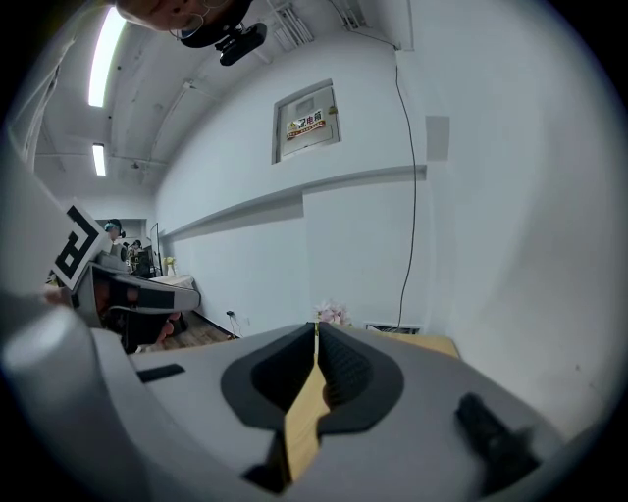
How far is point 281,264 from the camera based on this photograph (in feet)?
3.547

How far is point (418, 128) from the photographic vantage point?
1.560ft

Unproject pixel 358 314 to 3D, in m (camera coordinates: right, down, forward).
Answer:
(0.231, 0.353, 0.761)

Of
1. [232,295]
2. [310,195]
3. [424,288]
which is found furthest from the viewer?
[232,295]

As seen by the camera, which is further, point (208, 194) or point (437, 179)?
point (208, 194)

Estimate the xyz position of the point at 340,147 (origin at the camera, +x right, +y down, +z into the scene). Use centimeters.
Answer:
(12.1, -52.4, 66.8)

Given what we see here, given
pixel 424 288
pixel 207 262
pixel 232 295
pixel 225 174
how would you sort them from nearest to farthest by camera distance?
pixel 424 288 → pixel 225 174 → pixel 232 295 → pixel 207 262

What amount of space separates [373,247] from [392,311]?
345mm

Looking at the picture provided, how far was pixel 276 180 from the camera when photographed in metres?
0.852

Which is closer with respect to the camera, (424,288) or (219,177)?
(424,288)

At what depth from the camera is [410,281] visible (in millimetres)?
636

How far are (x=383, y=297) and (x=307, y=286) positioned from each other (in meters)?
0.501

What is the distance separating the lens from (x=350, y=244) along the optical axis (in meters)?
0.747

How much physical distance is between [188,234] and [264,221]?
1655 mm

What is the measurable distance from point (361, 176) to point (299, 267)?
2.223ft

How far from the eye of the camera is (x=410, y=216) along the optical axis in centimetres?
61.1

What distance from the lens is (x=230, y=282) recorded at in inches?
55.39

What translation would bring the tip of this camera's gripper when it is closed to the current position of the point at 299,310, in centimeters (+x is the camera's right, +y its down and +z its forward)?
(-11.6, 39.7, 94.7)

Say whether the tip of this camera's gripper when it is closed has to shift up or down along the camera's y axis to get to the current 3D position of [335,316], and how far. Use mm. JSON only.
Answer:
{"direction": "down", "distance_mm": 173}

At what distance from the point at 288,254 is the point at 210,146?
1.510 m

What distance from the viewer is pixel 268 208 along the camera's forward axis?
1089 millimetres

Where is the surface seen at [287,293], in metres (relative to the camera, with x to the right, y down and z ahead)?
(-0.214, 0.331, 1.084)

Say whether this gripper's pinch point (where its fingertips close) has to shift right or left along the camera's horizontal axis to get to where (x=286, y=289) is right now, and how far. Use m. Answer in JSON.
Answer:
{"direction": "left", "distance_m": 0.222}

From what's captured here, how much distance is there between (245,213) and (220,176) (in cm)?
43.2

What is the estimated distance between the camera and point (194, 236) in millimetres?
1712

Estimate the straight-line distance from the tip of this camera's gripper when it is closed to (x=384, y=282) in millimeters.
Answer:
687

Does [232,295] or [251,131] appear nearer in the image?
[251,131]
